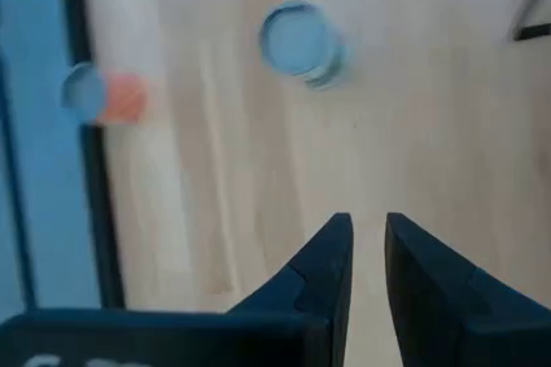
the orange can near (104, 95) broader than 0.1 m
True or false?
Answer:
false
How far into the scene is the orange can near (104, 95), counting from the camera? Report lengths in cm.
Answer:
The camera is 44.9 cm from the orange can near (104, 95).
